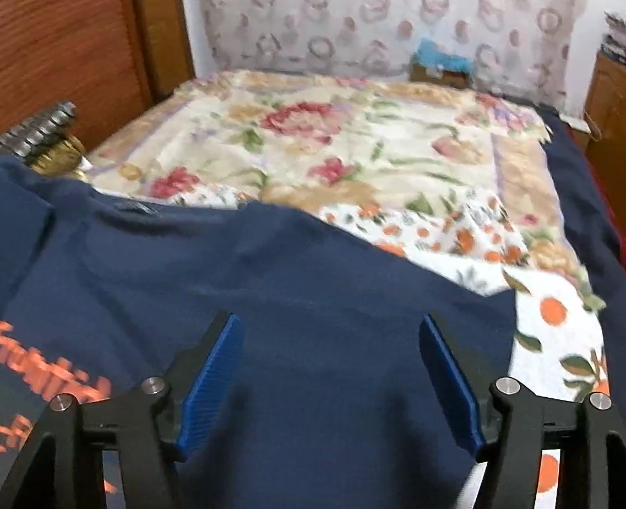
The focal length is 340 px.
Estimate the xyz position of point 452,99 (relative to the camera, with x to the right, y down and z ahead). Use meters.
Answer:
(0.449, -0.495, 0.955)

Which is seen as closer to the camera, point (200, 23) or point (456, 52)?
point (456, 52)

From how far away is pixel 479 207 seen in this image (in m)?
0.593

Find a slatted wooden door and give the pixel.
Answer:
(30, 11)

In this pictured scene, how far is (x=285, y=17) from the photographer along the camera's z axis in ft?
4.958

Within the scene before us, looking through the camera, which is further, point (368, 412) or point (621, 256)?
point (621, 256)

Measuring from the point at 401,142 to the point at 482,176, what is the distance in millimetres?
222

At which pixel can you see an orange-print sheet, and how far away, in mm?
(553, 325), 180 mm

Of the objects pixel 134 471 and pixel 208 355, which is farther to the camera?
pixel 208 355

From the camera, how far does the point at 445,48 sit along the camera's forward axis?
139.8 centimetres

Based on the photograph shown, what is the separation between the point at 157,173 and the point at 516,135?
971 millimetres

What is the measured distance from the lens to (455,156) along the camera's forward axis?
751mm

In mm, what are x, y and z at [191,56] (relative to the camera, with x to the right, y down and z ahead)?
(-778, -1214, 1773)

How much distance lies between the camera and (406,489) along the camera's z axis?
0.396ft

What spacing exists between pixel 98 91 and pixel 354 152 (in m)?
0.821

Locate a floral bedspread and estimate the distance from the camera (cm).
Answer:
(360,149), 78.5 cm

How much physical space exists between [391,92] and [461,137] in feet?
1.110

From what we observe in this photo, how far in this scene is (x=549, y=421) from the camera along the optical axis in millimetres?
63

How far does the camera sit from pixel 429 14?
1.299m

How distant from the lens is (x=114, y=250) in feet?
0.711
